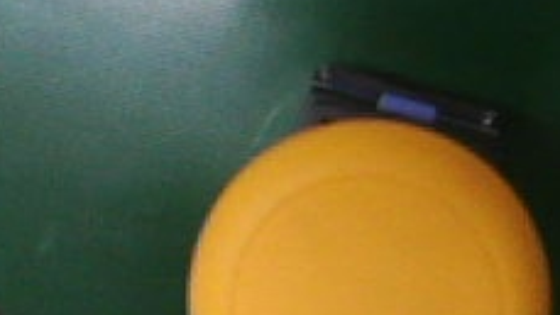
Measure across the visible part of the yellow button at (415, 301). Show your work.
True span ≈ 3.9 cm
Edge pixels: (189, 301), (548, 301)
Apparent span = 548 - 189 = 359 px
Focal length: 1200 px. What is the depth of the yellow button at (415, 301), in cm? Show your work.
Distance from the camera = focal length · true span / apparent span = 1200 · 3.9 / 359 = 13.0 cm
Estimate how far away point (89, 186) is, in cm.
20.1
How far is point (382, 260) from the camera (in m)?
0.127
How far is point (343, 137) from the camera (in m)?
0.131
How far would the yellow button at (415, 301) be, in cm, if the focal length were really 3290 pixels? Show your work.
Distance from the camera = focal length · true span / apparent span = 3290 · 3.9 / 359 = 35.7 cm
